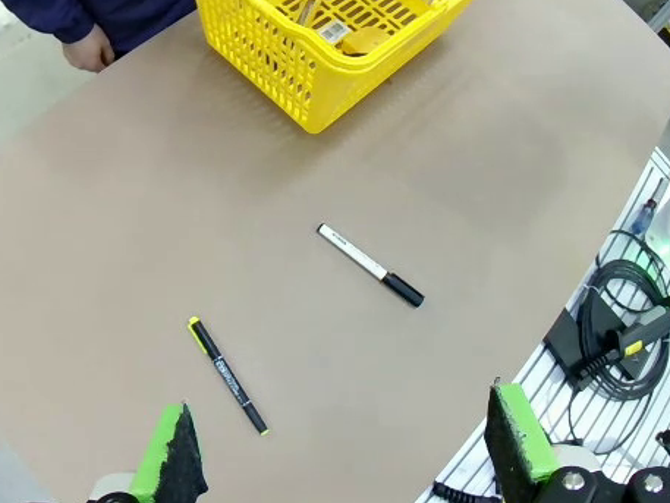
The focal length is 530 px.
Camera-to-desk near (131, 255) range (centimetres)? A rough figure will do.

Its depth is about 52 cm.

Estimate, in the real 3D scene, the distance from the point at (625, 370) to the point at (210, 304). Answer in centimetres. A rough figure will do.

I get 66 cm.

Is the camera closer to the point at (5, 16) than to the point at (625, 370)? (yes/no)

No.

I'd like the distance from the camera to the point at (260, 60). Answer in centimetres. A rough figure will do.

Approximately 53 cm.

